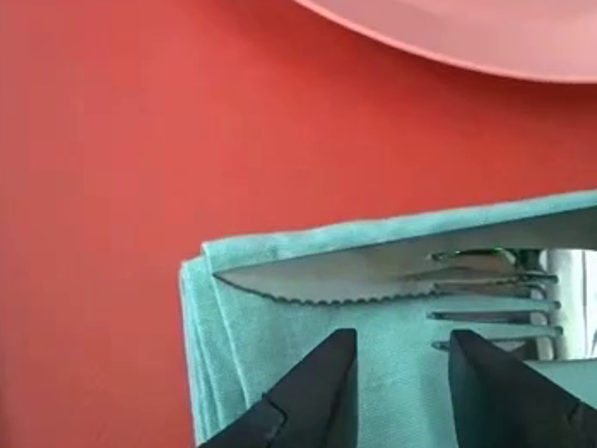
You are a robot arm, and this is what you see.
**In top-left-origin pixel coordinates, would checking whether the y of the fork near (589, 300) is below the y of the black-handled knife near (556, 231) numerically return true?
Options: no | yes**
no

**As seen from the camera, a string stretched from the fork near (589, 300) to the gripper would run in which direction, left or right?
Options: left | right**
left

**When laying out callouts, which side of the black-handled knife near (556, 231), right or left, is farther from the gripper?
Options: left | right**
right

